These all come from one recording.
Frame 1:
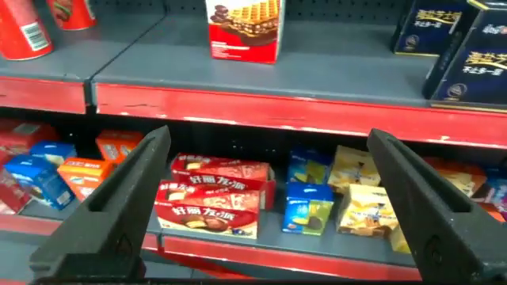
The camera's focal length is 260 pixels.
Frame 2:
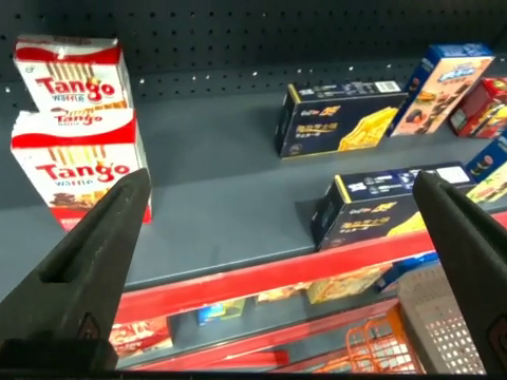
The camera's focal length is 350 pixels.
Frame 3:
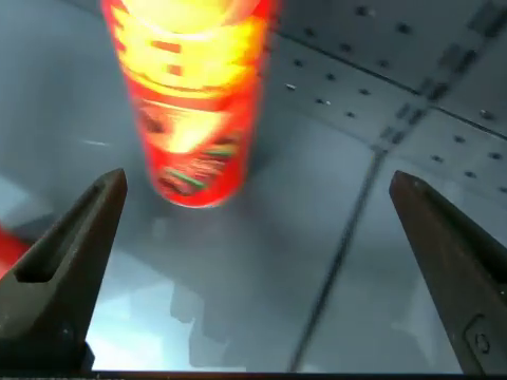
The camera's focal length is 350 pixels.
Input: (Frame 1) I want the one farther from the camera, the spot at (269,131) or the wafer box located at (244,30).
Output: the spot at (269,131)
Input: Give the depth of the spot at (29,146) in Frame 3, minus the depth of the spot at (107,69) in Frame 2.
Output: -15.6 cm
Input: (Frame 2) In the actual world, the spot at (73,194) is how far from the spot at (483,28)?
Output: ~72.9 cm
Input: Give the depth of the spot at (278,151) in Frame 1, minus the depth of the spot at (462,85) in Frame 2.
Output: 29.5 cm
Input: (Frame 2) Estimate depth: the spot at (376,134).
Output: ~54.0 cm
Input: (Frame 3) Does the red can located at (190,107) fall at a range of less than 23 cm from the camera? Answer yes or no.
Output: yes
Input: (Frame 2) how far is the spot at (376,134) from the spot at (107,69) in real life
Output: ~39.0 cm
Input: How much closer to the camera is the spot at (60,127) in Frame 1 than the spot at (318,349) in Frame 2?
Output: 49.5 cm
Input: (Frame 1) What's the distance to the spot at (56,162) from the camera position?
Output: ~64.5 cm
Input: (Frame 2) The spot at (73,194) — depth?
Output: ~35.4 cm
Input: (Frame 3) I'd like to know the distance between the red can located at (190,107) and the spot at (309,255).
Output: ~13.5 cm
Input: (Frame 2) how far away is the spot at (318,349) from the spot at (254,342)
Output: ~61.0 cm
